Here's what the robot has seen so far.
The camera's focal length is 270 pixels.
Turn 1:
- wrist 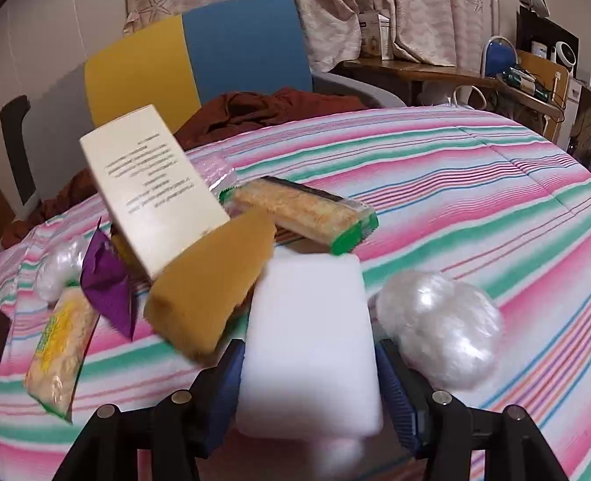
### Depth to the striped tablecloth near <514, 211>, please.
181 mm.

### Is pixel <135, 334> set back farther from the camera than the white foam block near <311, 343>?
Yes.

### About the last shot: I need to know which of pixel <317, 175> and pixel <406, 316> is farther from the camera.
Pixel <317, 175>.

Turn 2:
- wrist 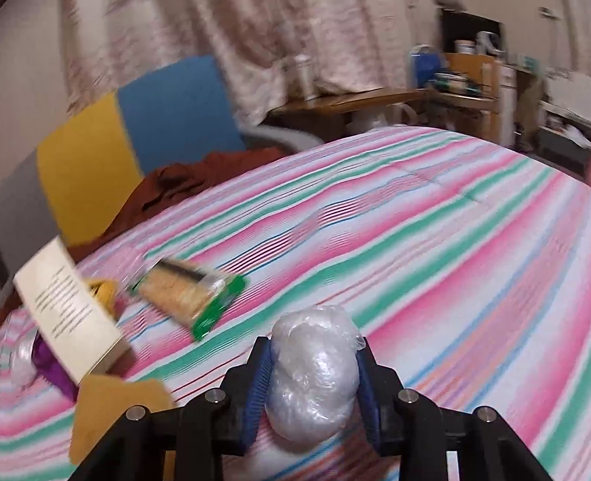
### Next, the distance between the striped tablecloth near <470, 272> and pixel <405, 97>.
960 mm.

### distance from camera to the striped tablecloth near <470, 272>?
160 mm.

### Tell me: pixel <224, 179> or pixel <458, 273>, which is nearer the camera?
Pixel <458, 273>.

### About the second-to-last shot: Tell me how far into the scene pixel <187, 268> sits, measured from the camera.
102 mm.

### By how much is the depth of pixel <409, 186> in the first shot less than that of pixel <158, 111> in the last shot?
547 mm.

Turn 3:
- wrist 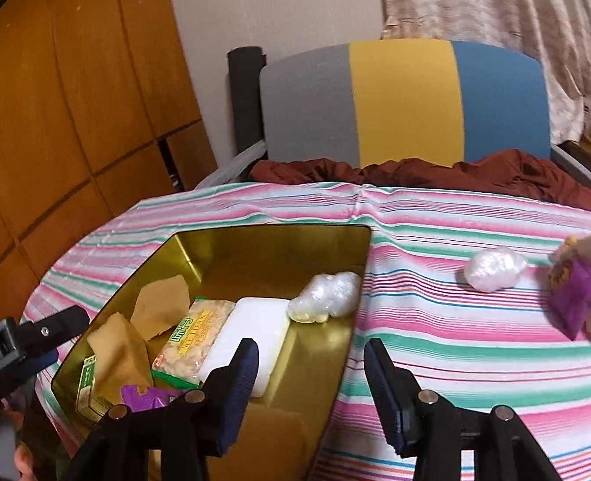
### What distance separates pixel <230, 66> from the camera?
1045 mm.

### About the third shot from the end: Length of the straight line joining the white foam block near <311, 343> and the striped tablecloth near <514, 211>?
213 mm.

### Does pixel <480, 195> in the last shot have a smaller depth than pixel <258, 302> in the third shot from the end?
No.

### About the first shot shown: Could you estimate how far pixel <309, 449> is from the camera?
88 mm.

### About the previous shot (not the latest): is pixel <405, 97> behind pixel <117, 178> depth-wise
Yes.

